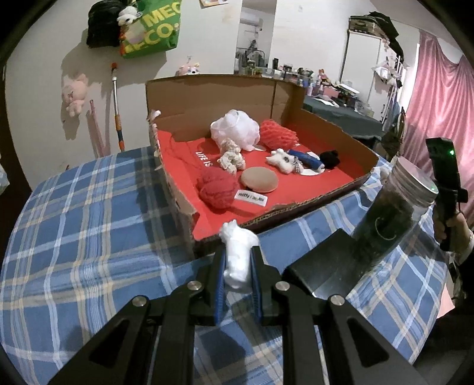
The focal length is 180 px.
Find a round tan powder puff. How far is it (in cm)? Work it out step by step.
Location: (260, 179)
Opposite edges: (240, 180), (278, 180)
Apparent size = 278 - 240 = 38 px
True size ≈ 5.5 cm
Distance from the camera = focal length · true size / apparent size = 180 · 5.5 / 38 = 26.1 cm
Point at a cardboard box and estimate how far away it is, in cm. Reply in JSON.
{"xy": [190, 103], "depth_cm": 29.6}
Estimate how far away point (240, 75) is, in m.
0.299
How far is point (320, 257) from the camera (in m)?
0.107
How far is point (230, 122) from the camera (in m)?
0.284
